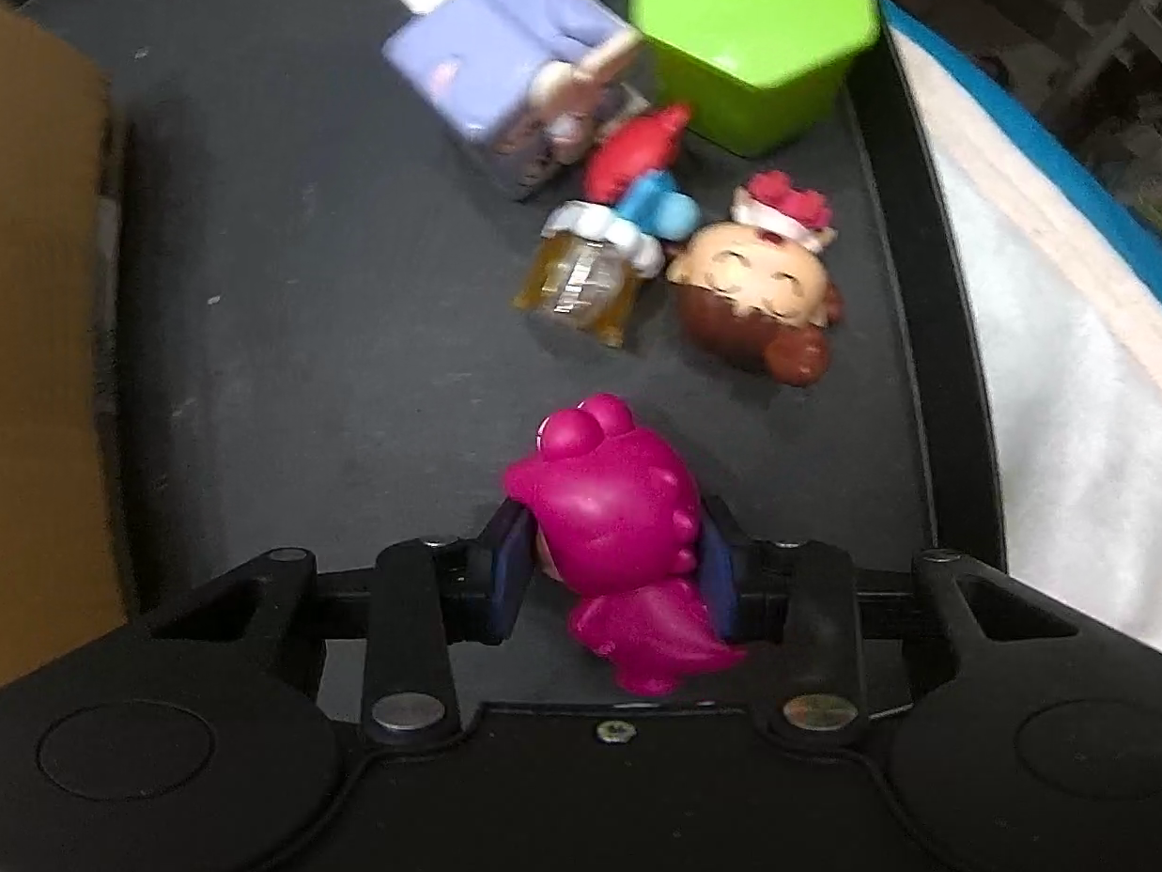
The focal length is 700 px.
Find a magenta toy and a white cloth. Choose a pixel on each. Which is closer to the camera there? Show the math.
Magenta toy: pixel (608, 490), depth ≈ 11.5 cm
White cloth: pixel (1151, 511), depth ≈ 13.7 cm
Comparison: 11.5 < 13.7
Answer: magenta toy
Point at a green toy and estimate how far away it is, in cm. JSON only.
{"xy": [754, 3], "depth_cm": 12.8}
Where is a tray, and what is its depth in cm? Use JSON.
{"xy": [332, 376], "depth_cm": 17.2}
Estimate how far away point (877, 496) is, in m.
0.155
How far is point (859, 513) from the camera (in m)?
0.155
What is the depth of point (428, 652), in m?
0.067
